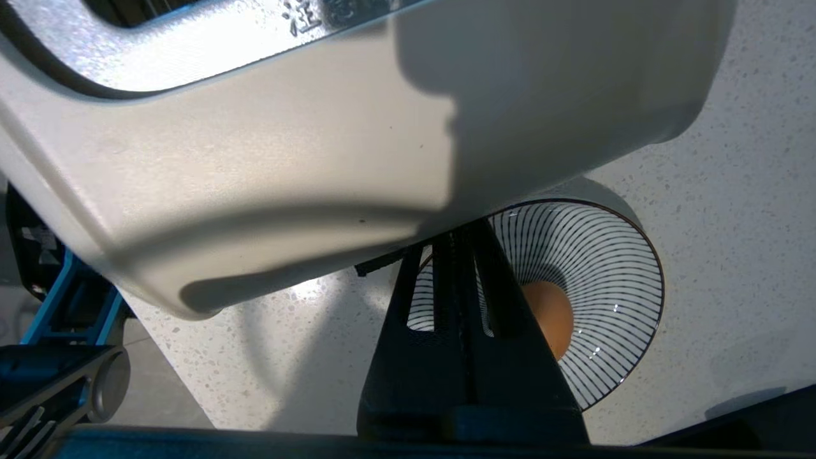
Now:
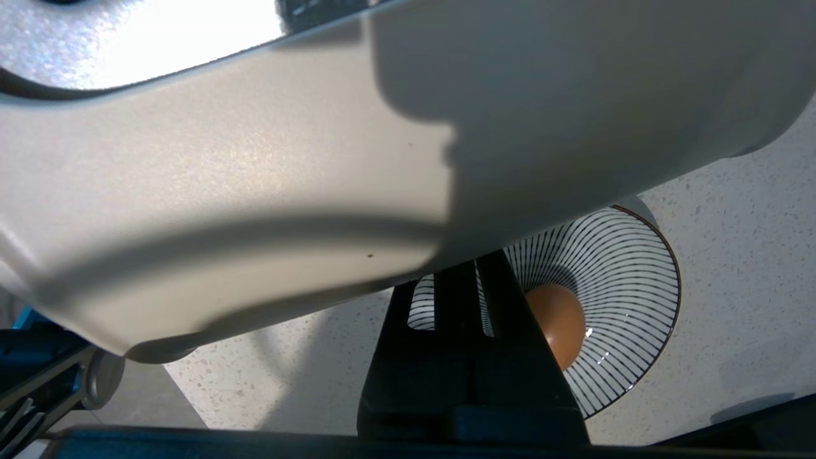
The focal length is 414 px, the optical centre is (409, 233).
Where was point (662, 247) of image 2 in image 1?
[644, 243]
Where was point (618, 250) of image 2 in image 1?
[603, 248]
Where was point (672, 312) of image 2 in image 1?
[657, 307]
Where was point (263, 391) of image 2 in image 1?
[268, 391]
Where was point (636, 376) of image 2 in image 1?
[627, 370]
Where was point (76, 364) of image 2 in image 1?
[83, 378]
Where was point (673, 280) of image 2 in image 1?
[657, 275]
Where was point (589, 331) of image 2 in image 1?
[579, 328]
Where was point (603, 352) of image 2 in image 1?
[594, 347]
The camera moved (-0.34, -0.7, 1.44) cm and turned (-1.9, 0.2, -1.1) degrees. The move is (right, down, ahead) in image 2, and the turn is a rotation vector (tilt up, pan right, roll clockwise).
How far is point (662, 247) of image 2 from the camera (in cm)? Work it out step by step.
Same point in image 1: (644, 243)
Lens distortion: small
With the camera's turn undone = (644, 243) rotated by (1.9, -0.2, 1.1) degrees = (642, 234)
Shift in x = 642 − 662 = -20 px
Pixels from centre = 642 − 409 = 233 px
Depth = (focal length × move right − pixels from centre × move ahead) / shift = (414 × (-0.34) − 233 × 1.44) / (-20) = (-140.76 − 335.52) / (-20) = -476.28 / (-20) = 23.8 cm
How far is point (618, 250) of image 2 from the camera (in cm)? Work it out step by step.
Same point in image 1: (603, 248)
Lens distortion: small
With the camera's turn undone = (603, 248) rotated by (1.9, -0.2, 1.1) degrees = (601, 238)
Shift in x = 601 − 618 = -17 px
Pixels from centre = 601 − 409 = 192 px
Depth = (focal length × move right − pixels from centre × move ahead) / shift = (414 × (-0.34) − 192 × 1.44) / (-17) = (-140.76 − 276.48) / (-17) = -417.24 / (-17) = 24.5 cm
